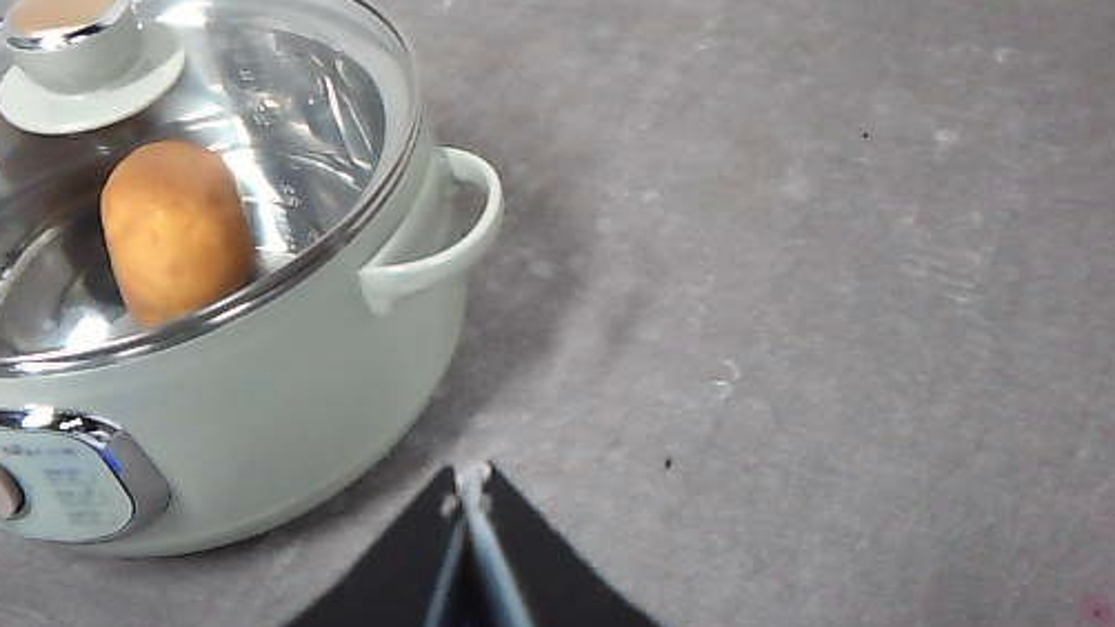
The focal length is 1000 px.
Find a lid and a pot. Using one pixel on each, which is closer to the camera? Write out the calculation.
Lid: at (121, 165), depth ≈ 42.6 cm
Pot: at (252, 410), depth ≈ 35.0 cm
Comparison: 35.0 < 42.6
Closer: pot
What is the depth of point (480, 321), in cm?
48.9
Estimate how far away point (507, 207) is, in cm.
54.2
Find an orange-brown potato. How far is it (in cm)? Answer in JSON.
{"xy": [176, 227], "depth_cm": 40.7}
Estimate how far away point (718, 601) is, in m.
0.377
